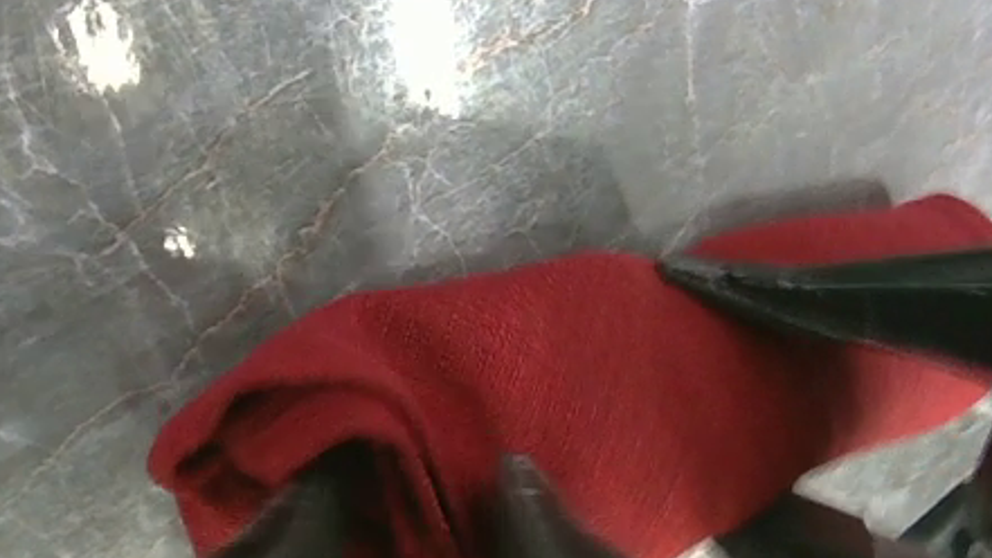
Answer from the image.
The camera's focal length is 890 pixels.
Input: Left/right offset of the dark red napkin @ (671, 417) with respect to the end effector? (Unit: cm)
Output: right 4.9 centimeters
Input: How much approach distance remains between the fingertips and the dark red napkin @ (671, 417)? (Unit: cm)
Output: 2.1 centimeters
